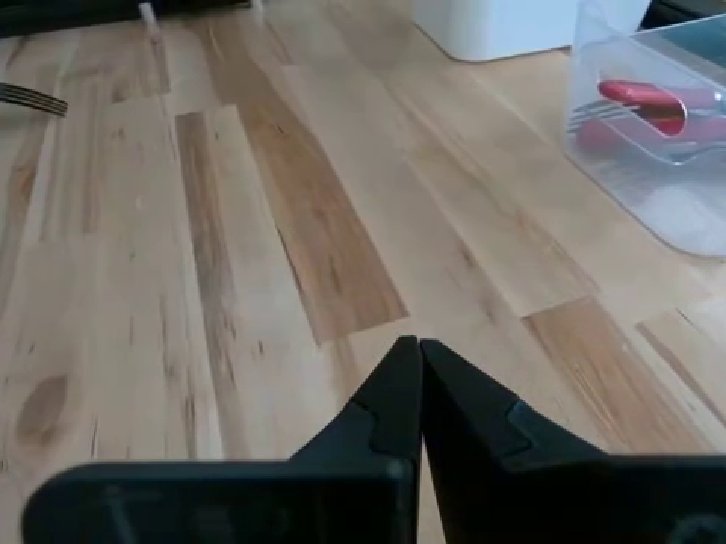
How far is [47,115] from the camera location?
1.205 feet

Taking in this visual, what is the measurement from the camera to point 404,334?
21.5cm

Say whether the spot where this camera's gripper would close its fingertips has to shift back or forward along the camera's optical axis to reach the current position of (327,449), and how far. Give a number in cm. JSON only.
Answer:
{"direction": "back", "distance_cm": 4.8}

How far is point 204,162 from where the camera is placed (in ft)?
1.029

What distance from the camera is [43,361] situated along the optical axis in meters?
0.215

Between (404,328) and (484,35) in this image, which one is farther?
(484,35)

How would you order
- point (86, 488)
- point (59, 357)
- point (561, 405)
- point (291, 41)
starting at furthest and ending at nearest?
1. point (291, 41)
2. point (59, 357)
3. point (561, 405)
4. point (86, 488)

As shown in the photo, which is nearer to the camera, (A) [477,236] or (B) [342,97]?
(A) [477,236]

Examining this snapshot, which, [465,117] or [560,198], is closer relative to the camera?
[560,198]

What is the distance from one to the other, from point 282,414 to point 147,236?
5.36 inches

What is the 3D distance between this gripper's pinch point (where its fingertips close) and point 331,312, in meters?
0.120

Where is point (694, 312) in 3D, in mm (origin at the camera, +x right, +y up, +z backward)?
(148, -18, -213)

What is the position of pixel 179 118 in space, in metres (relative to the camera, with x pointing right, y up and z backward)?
(-0.130, 0.109, -0.353)

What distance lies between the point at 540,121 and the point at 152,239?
0.256m

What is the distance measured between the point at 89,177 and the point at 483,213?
0.788ft

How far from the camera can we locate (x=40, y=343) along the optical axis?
0.221 meters

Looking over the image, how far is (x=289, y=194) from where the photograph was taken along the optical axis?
0.287 metres

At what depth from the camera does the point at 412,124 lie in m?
0.334

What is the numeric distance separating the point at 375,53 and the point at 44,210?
0.905 ft

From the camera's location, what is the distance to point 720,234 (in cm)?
23.9

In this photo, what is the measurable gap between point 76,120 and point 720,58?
1.553ft

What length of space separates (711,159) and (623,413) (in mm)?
122

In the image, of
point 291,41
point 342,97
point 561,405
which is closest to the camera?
point 561,405

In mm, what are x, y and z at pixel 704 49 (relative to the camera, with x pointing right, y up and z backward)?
(247, 162, -347)

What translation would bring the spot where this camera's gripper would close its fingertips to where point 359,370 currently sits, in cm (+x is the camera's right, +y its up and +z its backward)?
(-1.5, -2.2, -9.4)

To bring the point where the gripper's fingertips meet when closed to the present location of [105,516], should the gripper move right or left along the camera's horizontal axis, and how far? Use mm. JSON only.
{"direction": "left", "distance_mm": 33}

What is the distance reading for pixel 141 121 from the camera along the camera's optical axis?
35.4 cm
